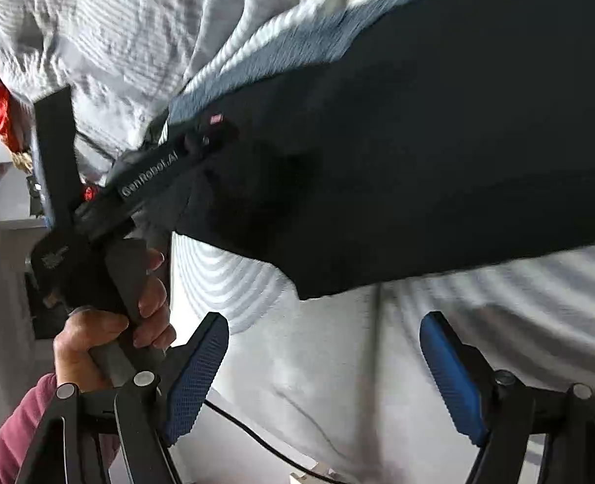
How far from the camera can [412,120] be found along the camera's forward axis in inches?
5.78

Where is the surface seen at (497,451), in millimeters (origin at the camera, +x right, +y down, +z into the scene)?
(44, 48, 44)

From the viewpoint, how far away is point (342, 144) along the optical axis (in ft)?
0.604

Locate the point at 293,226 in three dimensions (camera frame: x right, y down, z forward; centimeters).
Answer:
(-0.3, -1.2, 22.3)

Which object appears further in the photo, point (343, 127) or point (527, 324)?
point (343, 127)

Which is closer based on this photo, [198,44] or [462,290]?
[462,290]

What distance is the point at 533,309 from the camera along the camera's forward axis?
0.105m

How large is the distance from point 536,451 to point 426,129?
7.09 inches

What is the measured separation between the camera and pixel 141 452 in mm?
50

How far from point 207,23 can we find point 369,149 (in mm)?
252

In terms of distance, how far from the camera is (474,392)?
0.066 metres

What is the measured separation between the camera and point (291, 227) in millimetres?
225

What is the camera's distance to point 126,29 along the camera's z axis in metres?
0.264

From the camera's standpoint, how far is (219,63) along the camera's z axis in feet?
1.011

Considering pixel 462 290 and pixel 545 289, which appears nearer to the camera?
pixel 545 289

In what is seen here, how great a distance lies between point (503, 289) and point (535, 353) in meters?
0.037

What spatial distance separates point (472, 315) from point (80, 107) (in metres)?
0.714
